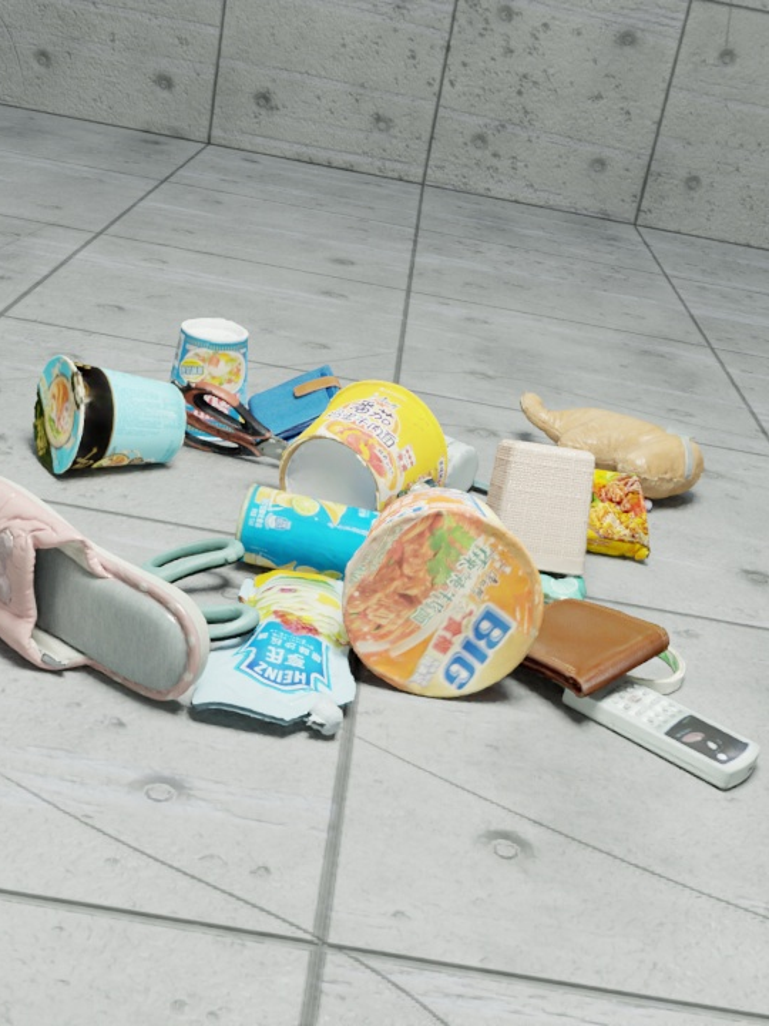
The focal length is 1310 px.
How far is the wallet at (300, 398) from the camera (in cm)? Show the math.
Endpoints: (254, 417), (339, 381)
True span ≈ 10.0 cm
Apparent span = √((339 - 254)² + (417 - 381)²) = 92 px
Distance = focal length · true span / apparent span = 1310 · 10.0 / 92 = 142.4 cm
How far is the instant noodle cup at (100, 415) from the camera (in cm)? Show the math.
Endpoints: (34, 415), (185, 415)
True span ≈ 14.6 cm
Apparent span = 185 - 34 = 151 px
Distance = focal length · true span / apparent span = 1310 · 14.6 / 151 = 126.7 cm
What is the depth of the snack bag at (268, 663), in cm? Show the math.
Endpoints: (281, 568), (281, 726)
True span ≈ 11.9 cm
Apparent span = 726 - 568 = 158 px
Distance = focal length · true span / apparent span = 1310 · 11.9 / 158 = 98.7 cm
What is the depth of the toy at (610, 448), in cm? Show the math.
Endpoints: (519, 403), (700, 477)
True span ≈ 22.2 cm
Apparent span = √((700 - 519)² + (477 - 403)²) = 196 px
Distance = focal length · true span / apparent span = 1310 · 22.2 / 196 = 148.4 cm
